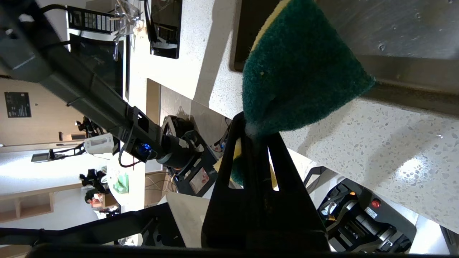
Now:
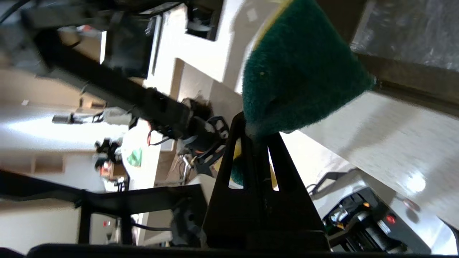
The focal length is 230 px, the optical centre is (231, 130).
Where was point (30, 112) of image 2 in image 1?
[7, 155]
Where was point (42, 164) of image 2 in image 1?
[27, 206]
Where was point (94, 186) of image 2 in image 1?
[87, 219]
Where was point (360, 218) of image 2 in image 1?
[349, 208]
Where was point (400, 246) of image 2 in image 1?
[389, 228]
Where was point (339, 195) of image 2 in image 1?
[326, 188]
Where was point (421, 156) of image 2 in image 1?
[364, 142]
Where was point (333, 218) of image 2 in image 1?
[324, 212]
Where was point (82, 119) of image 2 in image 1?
[63, 154]
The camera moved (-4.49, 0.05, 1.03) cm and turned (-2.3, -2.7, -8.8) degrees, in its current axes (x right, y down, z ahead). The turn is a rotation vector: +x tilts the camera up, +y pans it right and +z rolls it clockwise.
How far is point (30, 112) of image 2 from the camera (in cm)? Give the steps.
Same point in image 1: (7, 155)
Lens distortion: small
With the camera's turn undone = (7, 155) rotated by (2.3, 2.7, 8.8) degrees = (27, 113)
Shift in x = 27 − 30 = -3 px, too small to triangulate
Depth ≈ 270.9 cm
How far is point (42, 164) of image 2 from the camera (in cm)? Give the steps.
Same point in image 1: (27, 206)
Lens distortion: small
With the camera's turn undone = (27, 206) rotated by (2.3, 2.7, 8.8) degrees = (39, 164)
Shift in x = 39 − 42 = -3 px, too small to triangulate
Depth ≈ 433.8 cm
